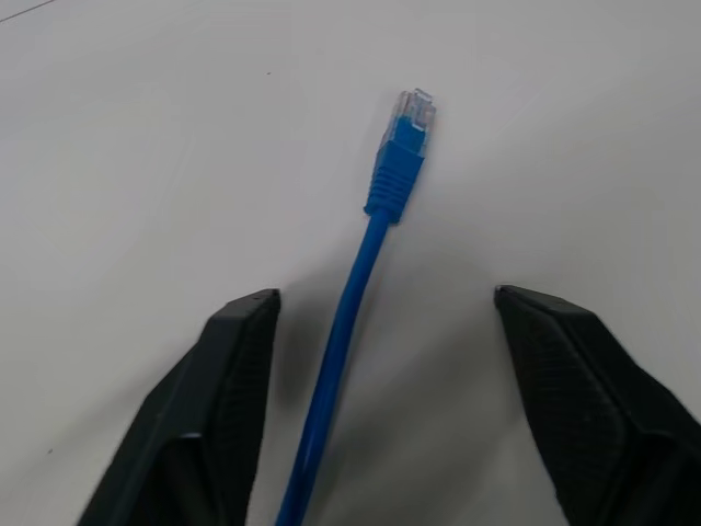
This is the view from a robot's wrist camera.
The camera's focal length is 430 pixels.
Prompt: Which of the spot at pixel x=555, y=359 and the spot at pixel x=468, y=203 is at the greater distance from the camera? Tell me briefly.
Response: The spot at pixel x=468, y=203 is deeper.

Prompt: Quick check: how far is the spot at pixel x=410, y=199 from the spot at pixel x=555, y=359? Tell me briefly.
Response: 5.5 cm or so.

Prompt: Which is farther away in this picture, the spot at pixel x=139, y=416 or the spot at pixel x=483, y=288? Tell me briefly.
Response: The spot at pixel x=483, y=288, it's more distant.

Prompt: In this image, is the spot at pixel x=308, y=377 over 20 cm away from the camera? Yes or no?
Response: No

